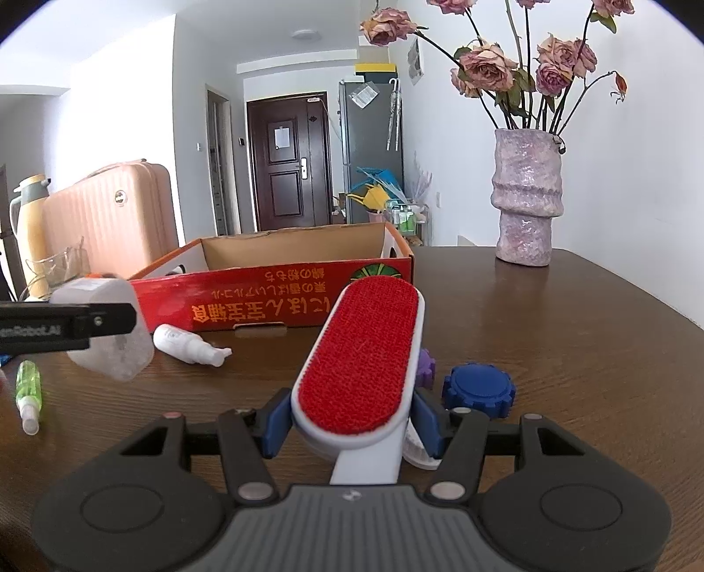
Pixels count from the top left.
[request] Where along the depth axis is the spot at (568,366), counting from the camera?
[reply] About 0.246 m
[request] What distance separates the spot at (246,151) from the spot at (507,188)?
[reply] About 4.582 m
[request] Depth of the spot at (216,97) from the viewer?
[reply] About 2.993 m
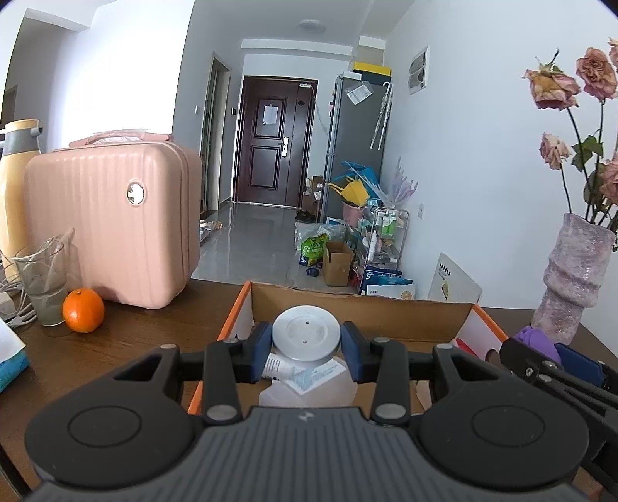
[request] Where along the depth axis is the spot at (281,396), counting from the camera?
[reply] About 0.203 m
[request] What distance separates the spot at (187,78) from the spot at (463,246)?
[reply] About 2.689 m
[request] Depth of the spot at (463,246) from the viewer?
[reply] About 1.191 m
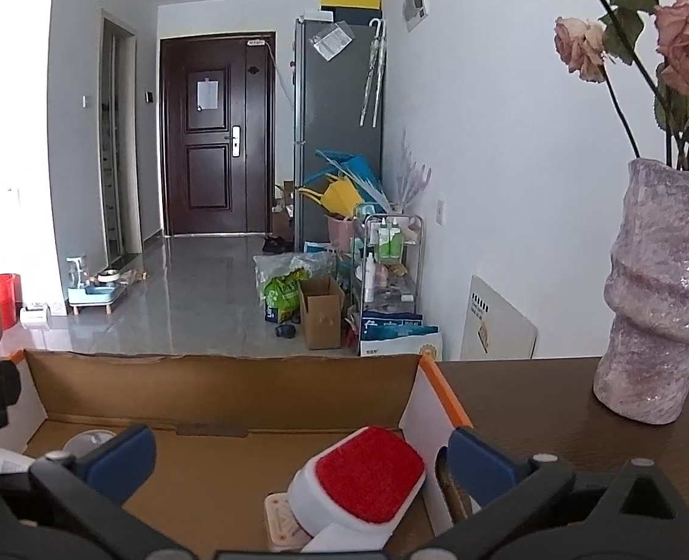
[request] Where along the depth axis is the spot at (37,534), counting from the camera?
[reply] About 0.048 m
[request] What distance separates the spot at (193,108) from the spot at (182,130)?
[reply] About 0.259 m
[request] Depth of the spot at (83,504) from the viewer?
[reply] About 0.060 m
